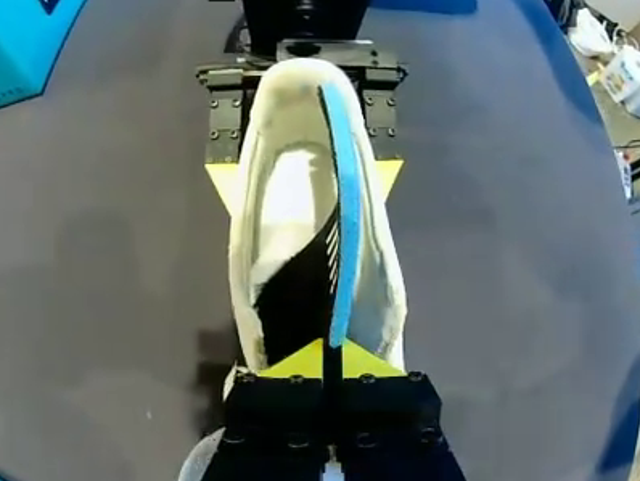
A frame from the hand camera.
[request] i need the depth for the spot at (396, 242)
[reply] 24.1 centimeters
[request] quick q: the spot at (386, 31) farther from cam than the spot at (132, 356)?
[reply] Yes
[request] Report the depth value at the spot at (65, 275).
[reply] 21.4 centimeters
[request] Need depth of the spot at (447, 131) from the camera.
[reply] 26.4 centimeters
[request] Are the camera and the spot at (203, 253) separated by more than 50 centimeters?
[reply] No
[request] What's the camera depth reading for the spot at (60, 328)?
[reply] 20.5 centimeters
